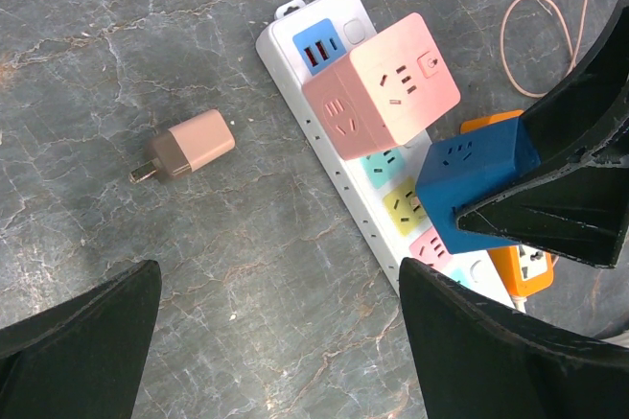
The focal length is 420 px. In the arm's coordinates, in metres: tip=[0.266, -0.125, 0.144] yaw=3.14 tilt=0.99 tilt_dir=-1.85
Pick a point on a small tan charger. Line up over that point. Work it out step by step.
Small tan charger: at (197, 141)
Spot straight below the gripper: (200, 255)
Gap right in the image ≈ -0.012 m
Gap up in the image ≈ 0.065 m
Image right, in the arm's axes = (cos(yaw), sin(yaw)) = (cos(3.14), sin(3.14)) = (-1.000, 0.002)
Image up, in the arm's axes = (-sin(yaw), cos(yaw)) = (-0.002, -1.000)
Move = gap right × image right + gap up × image up = -0.012 × (-1.000, 0.002) + 0.065 × (-0.002, -1.000) = (0.012, -0.065) m
Goal = tip + move = (0.266, -0.125) + (0.012, -0.065) = (0.278, -0.190) m
Length of the move = √(0.012² + (-0.065)²) = 0.066 m
Lined up before moving (within 0.02 m)? 0.066 ≥ 0.02, so no
